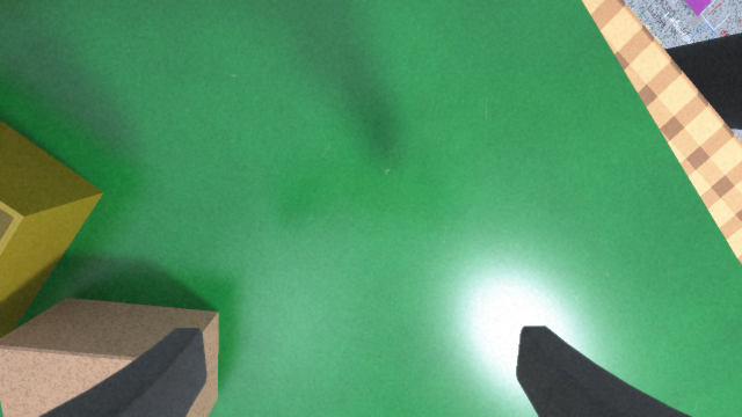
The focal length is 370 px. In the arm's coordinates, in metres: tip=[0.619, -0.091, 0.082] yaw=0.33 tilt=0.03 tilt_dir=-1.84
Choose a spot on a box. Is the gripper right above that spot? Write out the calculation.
Box: pixel (92, 351)
Going straight down, the gripper lands at: (365, 261)
Error right in the picture ~ -0.096 m
Error up in the picture ~ -0.021 m
Picture right, in the arm's axes = (cos(yaw), sin(yaw)) = (cos(0.33), sin(0.33)) = (0.946, 0.324)
Picture up, in the arm's axes = (-sin(yaw), cos(yaw)) = (-0.324, 0.946)
Move = error right * picture right + error up * picture up = -0.096 * (0.946, 0.324) + (-0.021) * (-0.324, 0.946) = (-0.084, -0.051) m
Target = tip + move = (0.619, -0.091) + (-0.084, -0.051) = (0.535, -0.142) m
Length of the move = sqrt((-0.084)**2 + (-0.051)**2) = 0.098 m
Lined up (within 0.02 m)? 0.098 >= 0.02, so no
